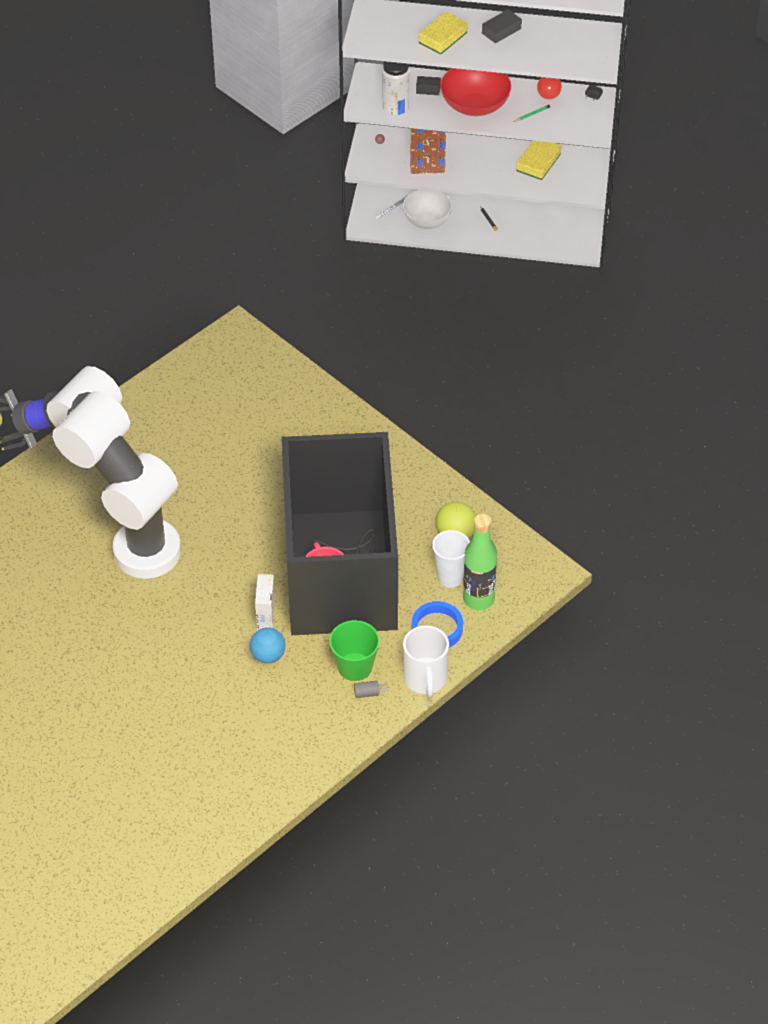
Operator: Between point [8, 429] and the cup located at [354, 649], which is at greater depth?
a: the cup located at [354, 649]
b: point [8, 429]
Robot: b
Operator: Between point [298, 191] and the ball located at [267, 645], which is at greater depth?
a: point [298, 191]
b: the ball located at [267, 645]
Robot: a
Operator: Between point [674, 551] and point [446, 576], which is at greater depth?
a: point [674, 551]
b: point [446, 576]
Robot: a
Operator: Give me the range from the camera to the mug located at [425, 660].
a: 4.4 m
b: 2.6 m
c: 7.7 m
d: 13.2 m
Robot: a
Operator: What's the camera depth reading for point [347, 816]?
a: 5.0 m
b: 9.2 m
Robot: a
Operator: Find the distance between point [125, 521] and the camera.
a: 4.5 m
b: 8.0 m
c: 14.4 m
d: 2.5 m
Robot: a
